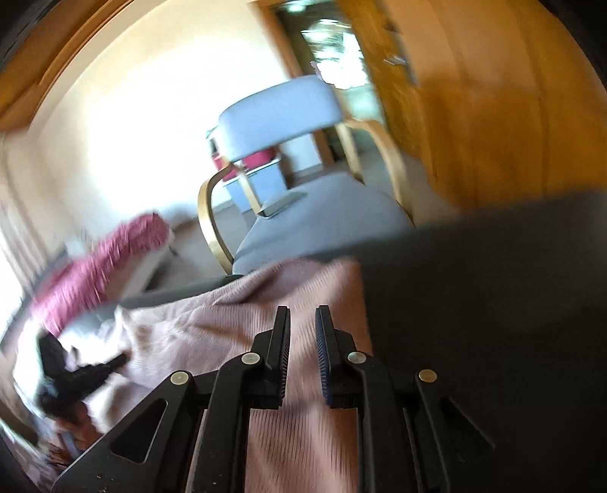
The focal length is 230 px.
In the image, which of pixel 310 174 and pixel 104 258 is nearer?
pixel 104 258

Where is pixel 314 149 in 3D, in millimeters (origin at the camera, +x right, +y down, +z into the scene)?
(136, -1062, 2230)

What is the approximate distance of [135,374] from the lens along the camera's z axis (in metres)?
0.231

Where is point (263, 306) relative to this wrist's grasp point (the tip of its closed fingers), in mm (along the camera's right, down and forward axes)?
(-43, 22, 125)

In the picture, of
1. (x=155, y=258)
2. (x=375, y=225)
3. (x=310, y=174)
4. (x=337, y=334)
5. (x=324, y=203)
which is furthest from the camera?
(x=310, y=174)

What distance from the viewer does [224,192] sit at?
2.491 metres

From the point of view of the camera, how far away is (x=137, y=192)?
228.0cm

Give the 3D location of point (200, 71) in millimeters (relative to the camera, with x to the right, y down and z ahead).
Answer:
(-980, -1789, 1626)

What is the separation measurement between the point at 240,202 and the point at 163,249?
85.5 centimetres

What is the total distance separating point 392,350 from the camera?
184mm

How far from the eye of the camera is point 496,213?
249 millimetres

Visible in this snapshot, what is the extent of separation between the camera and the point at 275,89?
68.9 centimetres

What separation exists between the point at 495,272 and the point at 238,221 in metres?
2.148

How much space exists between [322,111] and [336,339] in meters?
0.837

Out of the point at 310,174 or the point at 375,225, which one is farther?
the point at 310,174

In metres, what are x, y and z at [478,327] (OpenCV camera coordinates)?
(0.160, 0.066, 0.161)

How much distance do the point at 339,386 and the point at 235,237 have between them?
192.7 centimetres

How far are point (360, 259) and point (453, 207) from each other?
1104 mm

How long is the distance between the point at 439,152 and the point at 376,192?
0.749 metres

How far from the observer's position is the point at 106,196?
2.221 meters

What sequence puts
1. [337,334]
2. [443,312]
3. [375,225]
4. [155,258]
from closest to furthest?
[337,334] → [443,312] → [375,225] → [155,258]

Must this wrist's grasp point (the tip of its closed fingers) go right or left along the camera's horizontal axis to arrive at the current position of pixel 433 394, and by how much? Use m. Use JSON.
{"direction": "right", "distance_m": 0.041}

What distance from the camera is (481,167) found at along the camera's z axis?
2.251 feet

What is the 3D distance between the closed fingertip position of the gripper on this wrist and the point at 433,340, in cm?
13.0

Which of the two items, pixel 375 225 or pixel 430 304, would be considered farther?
pixel 375 225

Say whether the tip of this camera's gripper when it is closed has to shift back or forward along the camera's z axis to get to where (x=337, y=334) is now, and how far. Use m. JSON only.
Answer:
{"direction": "back", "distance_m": 0.034}

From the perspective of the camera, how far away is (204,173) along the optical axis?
2275mm
